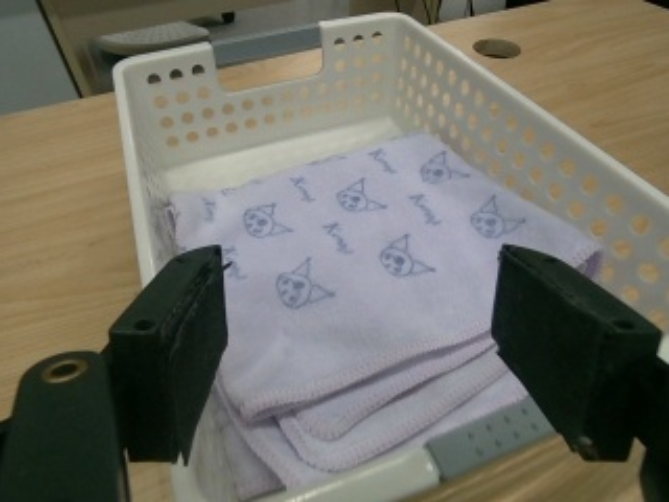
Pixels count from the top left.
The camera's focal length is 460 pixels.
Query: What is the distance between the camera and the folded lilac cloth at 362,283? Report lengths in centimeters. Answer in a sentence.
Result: The camera sees the folded lilac cloth at 362,283 at a depth of 22.7 centimeters.
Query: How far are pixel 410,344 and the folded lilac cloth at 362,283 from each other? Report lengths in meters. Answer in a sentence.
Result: The direct distance between pixel 410,344 and the folded lilac cloth at 362,283 works out to 0.039 meters.
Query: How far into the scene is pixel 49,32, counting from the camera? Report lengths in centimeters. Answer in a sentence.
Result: From the lens, pixel 49,32 is about 109.8 centimeters away.
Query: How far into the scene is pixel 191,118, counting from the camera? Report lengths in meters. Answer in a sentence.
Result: The range from the camera to pixel 191,118 is 0.323 meters.
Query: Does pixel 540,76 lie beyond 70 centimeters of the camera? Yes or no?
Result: No.
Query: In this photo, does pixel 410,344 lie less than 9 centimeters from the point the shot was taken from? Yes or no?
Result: No.
